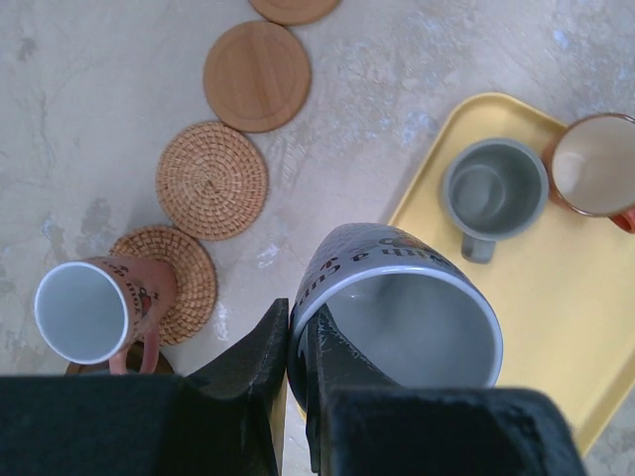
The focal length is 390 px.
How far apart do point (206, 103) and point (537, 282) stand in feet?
1.009

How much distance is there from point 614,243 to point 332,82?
0.831 ft

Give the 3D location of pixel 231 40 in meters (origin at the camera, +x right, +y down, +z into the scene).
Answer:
(-0.075, -0.166, 0.315)

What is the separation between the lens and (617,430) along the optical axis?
0.305m

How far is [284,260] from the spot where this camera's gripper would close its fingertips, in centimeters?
18.2

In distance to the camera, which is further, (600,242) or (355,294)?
(600,242)

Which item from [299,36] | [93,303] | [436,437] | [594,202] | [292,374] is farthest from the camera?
[299,36]

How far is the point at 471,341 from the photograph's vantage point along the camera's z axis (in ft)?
0.439

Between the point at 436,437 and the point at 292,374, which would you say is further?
the point at 292,374

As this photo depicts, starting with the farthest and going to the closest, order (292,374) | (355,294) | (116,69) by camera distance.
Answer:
(116,69) > (355,294) > (292,374)

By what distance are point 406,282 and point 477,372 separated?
0.058m

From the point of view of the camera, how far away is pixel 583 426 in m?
0.305

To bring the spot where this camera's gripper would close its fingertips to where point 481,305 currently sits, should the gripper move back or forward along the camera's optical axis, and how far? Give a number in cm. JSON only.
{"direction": "back", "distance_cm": 3.2}

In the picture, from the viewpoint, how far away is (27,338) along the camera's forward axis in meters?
0.364

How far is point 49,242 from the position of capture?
35.4 cm

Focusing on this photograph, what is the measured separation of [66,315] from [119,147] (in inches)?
6.03

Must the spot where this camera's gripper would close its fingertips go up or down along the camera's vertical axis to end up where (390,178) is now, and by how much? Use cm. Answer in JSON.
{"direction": "up", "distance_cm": 7.6}

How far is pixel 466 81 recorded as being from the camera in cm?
30.0

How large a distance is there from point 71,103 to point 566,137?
0.396m

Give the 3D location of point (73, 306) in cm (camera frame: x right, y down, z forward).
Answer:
(-17.8, 4.7, 27.3)

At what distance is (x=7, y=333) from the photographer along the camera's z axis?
0.366 metres

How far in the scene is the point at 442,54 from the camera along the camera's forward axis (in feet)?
0.988

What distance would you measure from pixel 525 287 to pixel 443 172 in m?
0.112

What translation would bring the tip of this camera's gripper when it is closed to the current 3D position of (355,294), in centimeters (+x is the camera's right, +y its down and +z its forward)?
(2.5, 0.2, 4.8)

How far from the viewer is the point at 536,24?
0.291 meters

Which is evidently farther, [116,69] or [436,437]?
[116,69]

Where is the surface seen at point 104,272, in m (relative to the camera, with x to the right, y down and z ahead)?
(-0.139, 0.020, 0.244)
